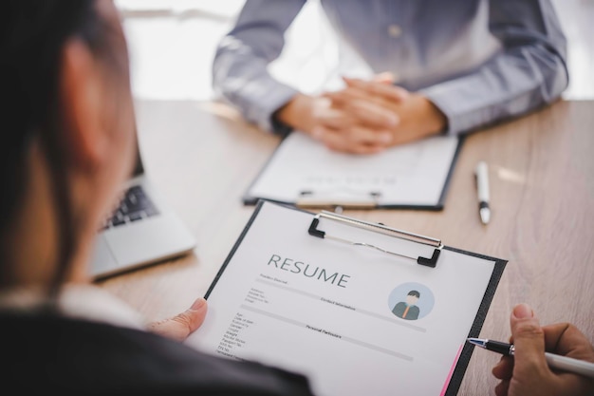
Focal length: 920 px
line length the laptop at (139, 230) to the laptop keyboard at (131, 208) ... 1.5 inches
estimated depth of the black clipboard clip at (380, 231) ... 36.4 inches
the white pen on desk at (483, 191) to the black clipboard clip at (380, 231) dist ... 6.2 inches
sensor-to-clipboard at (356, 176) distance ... 42.2 inches
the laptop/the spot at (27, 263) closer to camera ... the spot at (27, 263)
